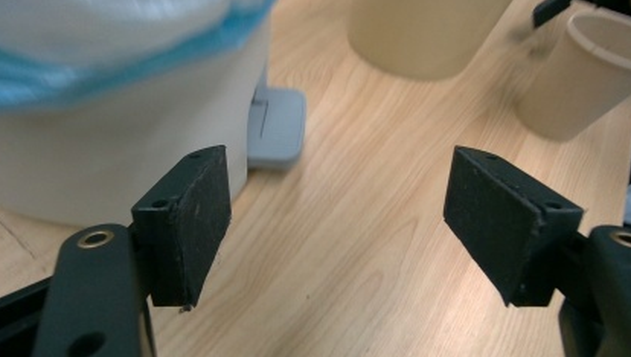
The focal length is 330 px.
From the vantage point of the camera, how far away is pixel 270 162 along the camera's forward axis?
211mm

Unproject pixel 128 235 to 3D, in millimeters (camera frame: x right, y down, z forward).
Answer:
(-39, 12, 68)

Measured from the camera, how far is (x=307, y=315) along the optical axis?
0.604ft

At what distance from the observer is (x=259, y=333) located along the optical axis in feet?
0.58

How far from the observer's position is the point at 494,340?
7.26 inches

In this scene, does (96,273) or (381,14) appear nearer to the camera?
(96,273)

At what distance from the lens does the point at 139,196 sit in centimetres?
16.9

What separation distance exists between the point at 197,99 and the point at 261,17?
1.59 inches

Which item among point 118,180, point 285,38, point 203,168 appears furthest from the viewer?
point 285,38

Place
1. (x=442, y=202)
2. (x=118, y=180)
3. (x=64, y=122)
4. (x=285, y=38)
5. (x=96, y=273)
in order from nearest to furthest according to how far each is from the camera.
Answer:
(x=96, y=273) < (x=64, y=122) < (x=118, y=180) < (x=442, y=202) < (x=285, y=38)

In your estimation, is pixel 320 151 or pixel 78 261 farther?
pixel 320 151

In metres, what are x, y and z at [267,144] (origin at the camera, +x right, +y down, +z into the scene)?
(-0.031, -0.022, 0.214)

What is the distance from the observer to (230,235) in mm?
207

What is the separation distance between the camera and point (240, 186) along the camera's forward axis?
216 mm

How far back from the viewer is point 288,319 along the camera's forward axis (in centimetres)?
18.2

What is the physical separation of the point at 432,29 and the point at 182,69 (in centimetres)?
23.5

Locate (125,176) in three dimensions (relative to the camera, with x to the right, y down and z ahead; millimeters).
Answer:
(-91, -1, 158)

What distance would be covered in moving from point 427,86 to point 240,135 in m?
0.21

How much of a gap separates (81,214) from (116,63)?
0.14 metres

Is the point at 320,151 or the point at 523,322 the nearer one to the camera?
the point at 523,322

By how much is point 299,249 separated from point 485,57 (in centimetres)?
30.2

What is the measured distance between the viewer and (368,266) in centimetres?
20.4

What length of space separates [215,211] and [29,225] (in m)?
0.18
